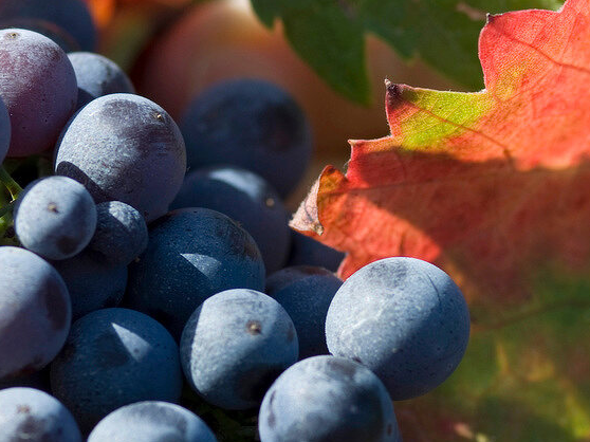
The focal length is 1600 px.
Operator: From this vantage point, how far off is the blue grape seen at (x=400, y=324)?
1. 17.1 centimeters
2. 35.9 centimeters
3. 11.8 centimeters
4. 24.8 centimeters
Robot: 1. 17.1 centimeters
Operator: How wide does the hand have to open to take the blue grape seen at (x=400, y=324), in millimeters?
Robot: 15 millimeters
